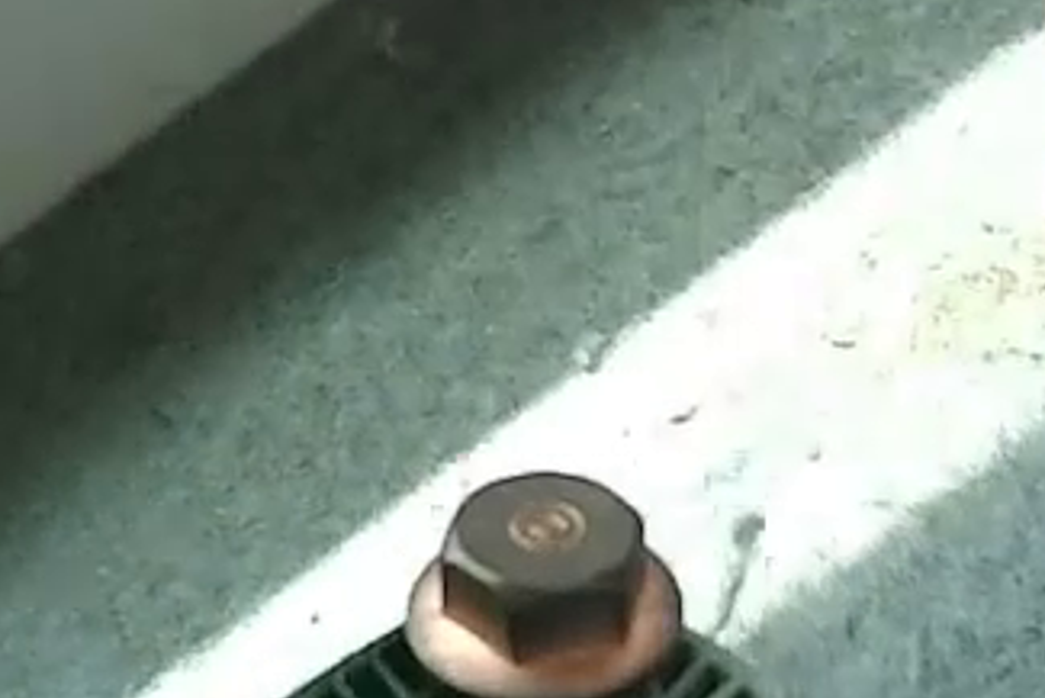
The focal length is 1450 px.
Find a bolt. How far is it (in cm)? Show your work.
Position in the image: (541, 564)
Edge pixels: (442, 569), (644, 569)
Apparent size = 644 - 442 = 202 px
Real size ~ 1.6 cm
Distance from the camera = focal length * real size / apparent size = 1450 * 1.6 / 202 = 11.5 cm
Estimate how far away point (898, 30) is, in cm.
39.4
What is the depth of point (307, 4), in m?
0.473
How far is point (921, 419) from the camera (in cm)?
33.8
